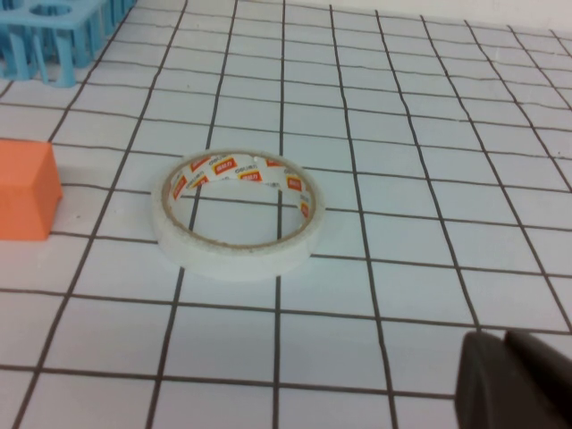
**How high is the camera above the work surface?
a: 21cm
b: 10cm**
a

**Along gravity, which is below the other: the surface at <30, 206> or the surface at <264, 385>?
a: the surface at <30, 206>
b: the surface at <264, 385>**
b

